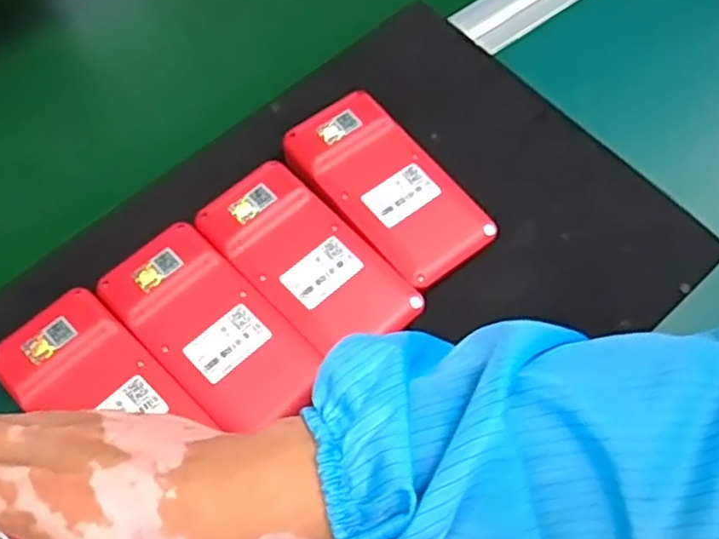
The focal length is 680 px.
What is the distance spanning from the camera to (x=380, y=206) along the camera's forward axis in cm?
38.4

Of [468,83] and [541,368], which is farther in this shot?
[468,83]

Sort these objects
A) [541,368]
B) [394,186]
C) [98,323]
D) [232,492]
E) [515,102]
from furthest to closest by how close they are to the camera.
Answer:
1. [515,102]
2. [394,186]
3. [98,323]
4. [541,368]
5. [232,492]

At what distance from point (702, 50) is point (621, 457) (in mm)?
383

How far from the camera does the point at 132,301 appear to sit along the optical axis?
336 millimetres

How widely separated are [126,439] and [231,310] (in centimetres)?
10.6

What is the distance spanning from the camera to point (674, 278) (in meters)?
0.407

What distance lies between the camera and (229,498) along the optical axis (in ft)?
0.792

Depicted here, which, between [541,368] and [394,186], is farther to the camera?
[394,186]

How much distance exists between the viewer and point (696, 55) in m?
0.539

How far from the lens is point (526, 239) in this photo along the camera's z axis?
40.3 cm

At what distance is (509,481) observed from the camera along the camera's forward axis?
243 millimetres

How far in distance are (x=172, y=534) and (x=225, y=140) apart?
247 mm

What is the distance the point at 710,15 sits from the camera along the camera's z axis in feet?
1.780

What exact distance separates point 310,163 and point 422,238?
76 mm

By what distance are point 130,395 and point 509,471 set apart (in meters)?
0.178

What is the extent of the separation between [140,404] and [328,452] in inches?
4.27

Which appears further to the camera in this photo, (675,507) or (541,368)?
(541,368)

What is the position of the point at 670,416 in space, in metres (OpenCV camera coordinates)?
(0.115, 0.057, 0.265)

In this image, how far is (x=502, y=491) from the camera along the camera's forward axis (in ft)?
0.799

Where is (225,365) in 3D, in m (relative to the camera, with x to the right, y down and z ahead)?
(-0.067, 0.049, 0.327)

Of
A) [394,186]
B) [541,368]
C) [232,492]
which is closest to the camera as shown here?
[232,492]

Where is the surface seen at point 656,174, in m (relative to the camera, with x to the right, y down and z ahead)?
(0.225, -0.067, 0.572)
